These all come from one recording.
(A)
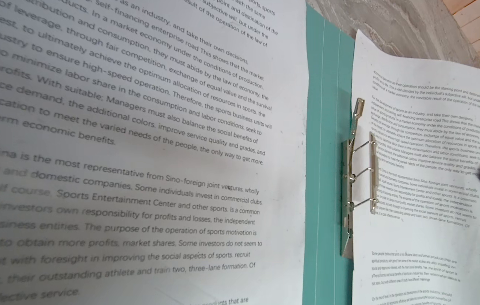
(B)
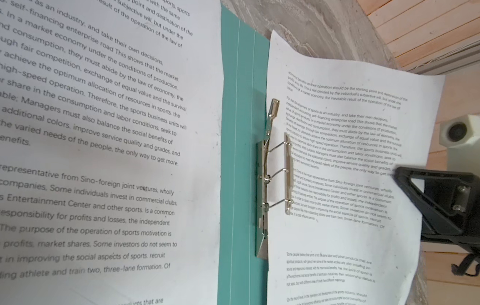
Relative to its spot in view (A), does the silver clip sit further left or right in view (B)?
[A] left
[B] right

A

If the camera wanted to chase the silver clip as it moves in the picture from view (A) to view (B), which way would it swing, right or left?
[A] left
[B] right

A

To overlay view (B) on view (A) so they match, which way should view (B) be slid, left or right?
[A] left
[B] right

B

